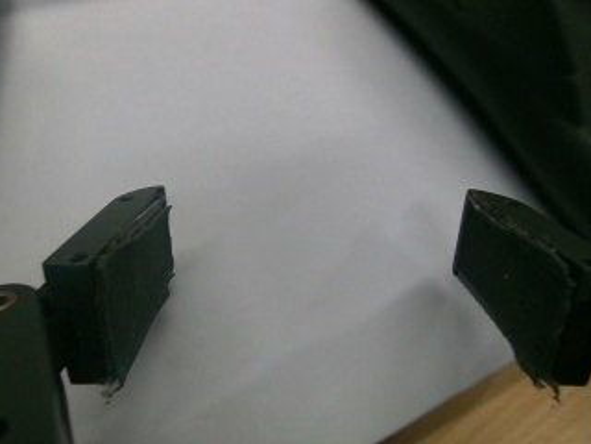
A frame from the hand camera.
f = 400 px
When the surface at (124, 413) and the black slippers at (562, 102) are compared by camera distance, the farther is the black slippers at (562, 102).
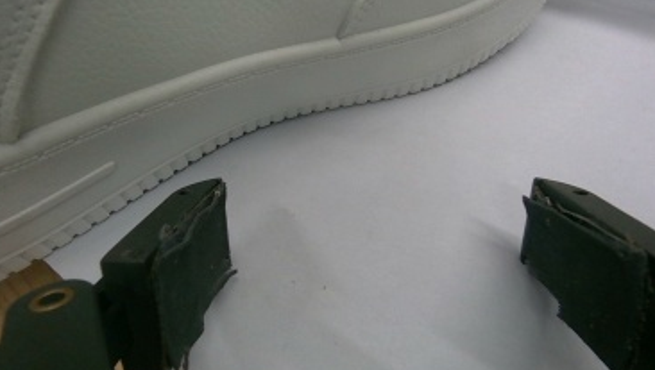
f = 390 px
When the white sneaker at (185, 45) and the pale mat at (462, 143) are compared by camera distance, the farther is the pale mat.
